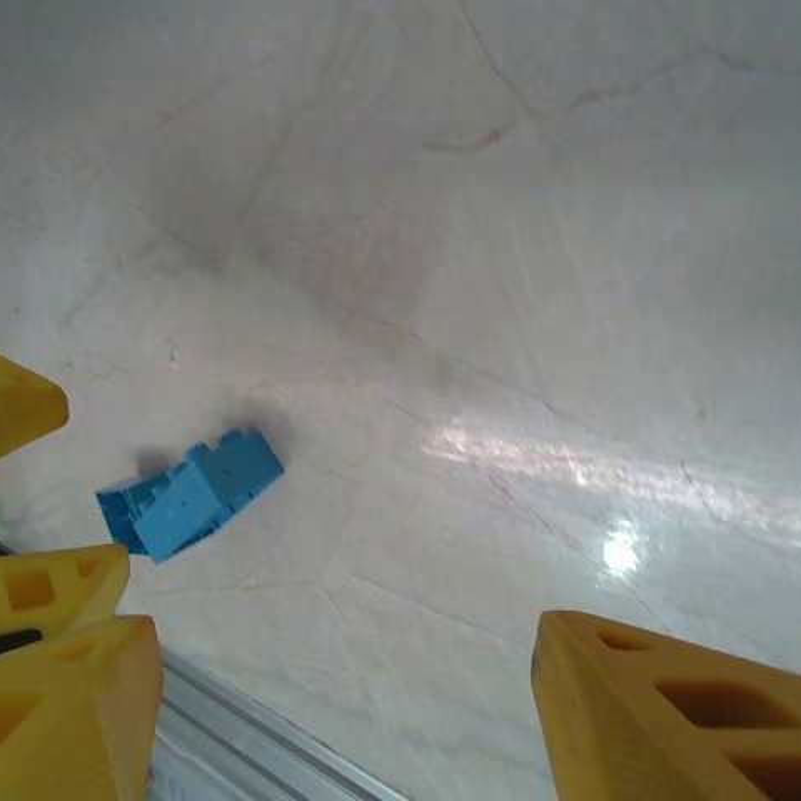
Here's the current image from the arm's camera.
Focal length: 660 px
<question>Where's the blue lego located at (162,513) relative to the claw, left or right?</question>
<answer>left</answer>
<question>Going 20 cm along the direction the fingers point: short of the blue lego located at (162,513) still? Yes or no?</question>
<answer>no</answer>
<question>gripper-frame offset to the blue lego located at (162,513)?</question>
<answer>left: 6.7 cm; down: 7.5 cm; forward: 13.6 cm</answer>
